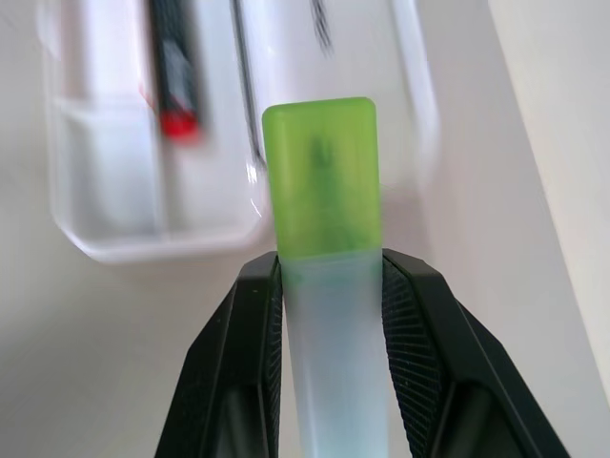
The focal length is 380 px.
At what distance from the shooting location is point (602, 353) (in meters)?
0.246

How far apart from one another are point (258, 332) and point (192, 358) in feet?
0.038

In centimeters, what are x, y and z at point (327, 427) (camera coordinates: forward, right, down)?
(9.7, 0.7, 5.2)

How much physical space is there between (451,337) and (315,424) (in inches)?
2.07

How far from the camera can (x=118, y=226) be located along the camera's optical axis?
173mm

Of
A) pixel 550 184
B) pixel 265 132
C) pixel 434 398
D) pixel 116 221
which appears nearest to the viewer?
pixel 434 398

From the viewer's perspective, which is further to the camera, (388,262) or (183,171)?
(183,171)

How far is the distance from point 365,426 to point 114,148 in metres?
0.162

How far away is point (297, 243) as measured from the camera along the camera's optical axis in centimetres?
8.6

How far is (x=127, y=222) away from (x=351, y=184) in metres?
0.129

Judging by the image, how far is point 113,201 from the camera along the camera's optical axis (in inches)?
6.90

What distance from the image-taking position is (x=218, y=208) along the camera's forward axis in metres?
0.184

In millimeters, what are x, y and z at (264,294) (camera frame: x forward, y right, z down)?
(72, -7, 12)

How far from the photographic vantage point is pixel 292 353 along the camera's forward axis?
96mm

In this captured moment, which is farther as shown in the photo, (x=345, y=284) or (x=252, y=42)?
(x=252, y=42)

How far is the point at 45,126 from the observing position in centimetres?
17.3

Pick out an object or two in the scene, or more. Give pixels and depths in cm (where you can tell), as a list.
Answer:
- green marker (325,192): 8.3 cm
- pencil case (104,238)

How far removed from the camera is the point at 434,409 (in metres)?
0.061
